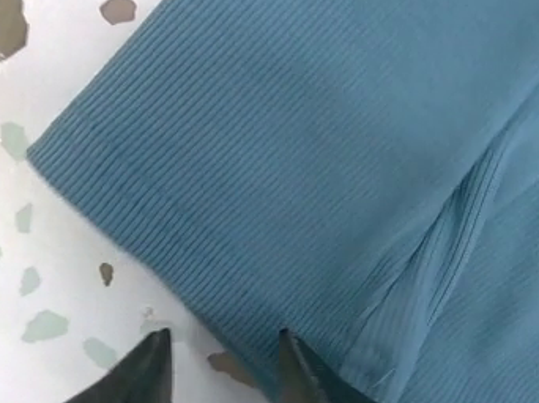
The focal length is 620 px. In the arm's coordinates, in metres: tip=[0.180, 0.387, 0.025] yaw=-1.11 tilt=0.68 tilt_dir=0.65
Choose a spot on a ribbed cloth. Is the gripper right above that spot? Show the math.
Ribbed cloth: pixel (410, 133)
Where the gripper would land: (229, 332)
Gap right in the picture ≈ 0.044 m
Gap up in the picture ≈ 0.051 m
Picture right, in the arm's axes = (cos(yaw), sin(yaw)) = (cos(-1.11), sin(-1.11)) = (0.445, -0.896)
Picture up, in the arm's axes = (-sin(yaw), cos(yaw)) = (0.896, 0.445)
Move = gap right · picture right + gap up · picture up = 0.044 · (0.445, -0.896) + 0.051 · (0.896, 0.445) = (0.065, -0.017) m
New position = tip + move = (0.180, 0.387) + (0.065, -0.017) = (0.245, 0.370) m
Length of the move = √(0.065² + (-0.017)²) = 0.067 m
Lined up (within 0.02 m)? 0.067 ≥ 0.02, so no
